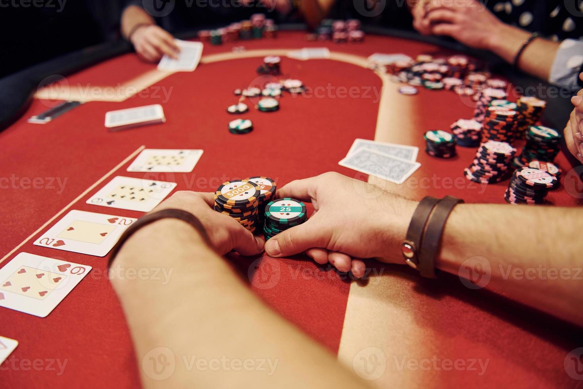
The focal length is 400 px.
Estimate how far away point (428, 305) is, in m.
0.318
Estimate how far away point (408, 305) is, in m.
0.319
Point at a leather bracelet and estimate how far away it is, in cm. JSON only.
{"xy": [154, 218], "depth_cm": 30.4}
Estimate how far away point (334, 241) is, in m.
0.340
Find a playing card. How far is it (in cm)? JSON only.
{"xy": [85, 233], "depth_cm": 39.4}
